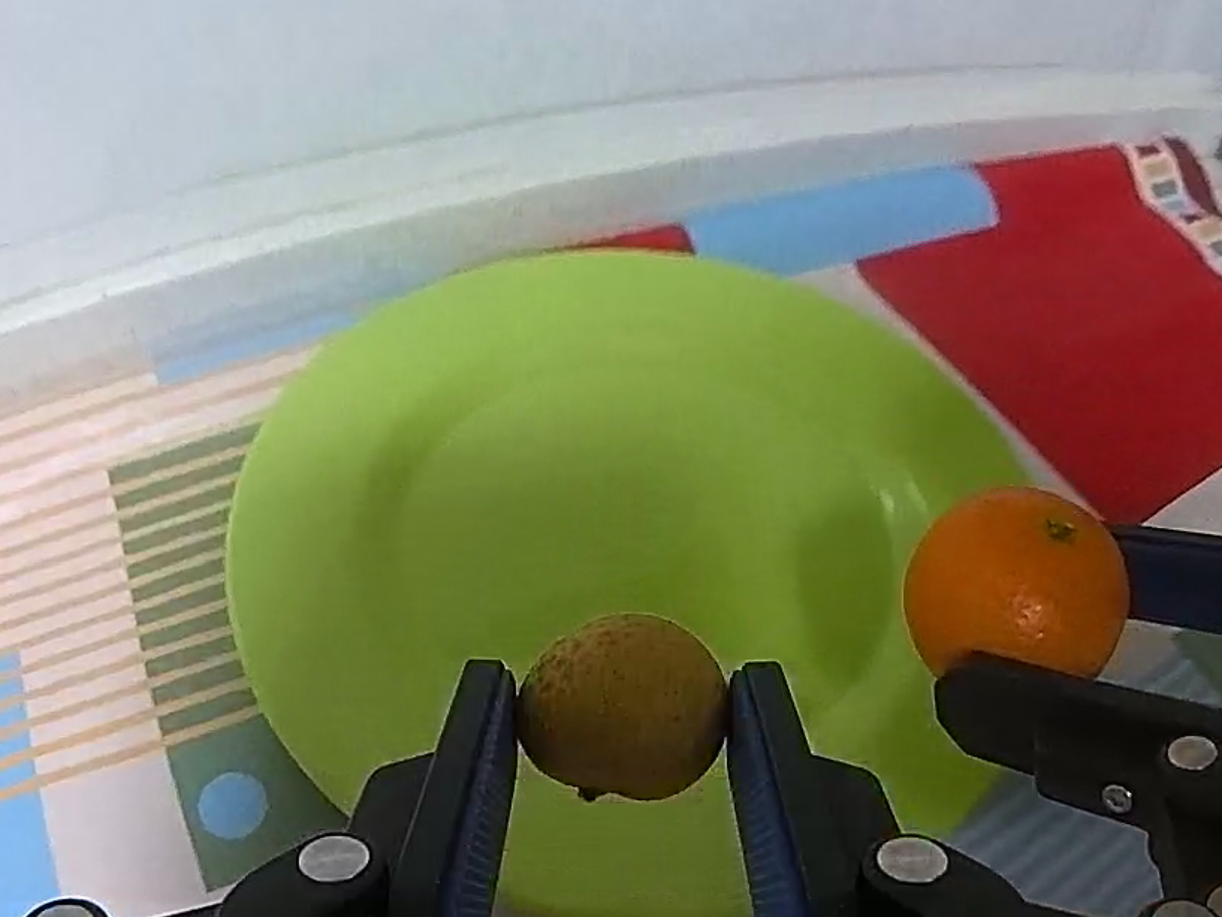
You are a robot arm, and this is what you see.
1. If I drag the yellowish-brown fruit located at column 618, row 697 straight toward the orange located at column 1017, row 570, which way does it move in the image, right or left?
right
2. Told to pick the object farther right in the photo, which should the robot choose: the yellowish-brown fruit located at column 618, row 697 or the orange located at column 1017, row 570?
the orange
